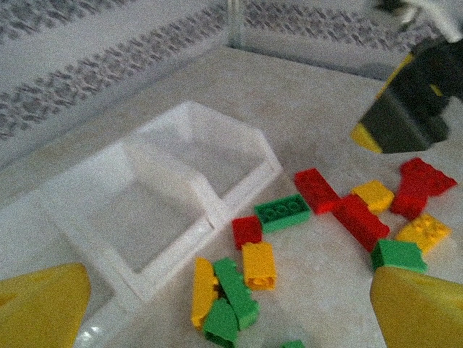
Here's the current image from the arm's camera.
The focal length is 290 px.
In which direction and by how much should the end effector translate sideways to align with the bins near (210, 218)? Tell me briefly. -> Roughly 20 millimeters to the left for the bins near (210, 218).
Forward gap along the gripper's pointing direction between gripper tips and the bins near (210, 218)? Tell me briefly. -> Close to 201 millimeters.
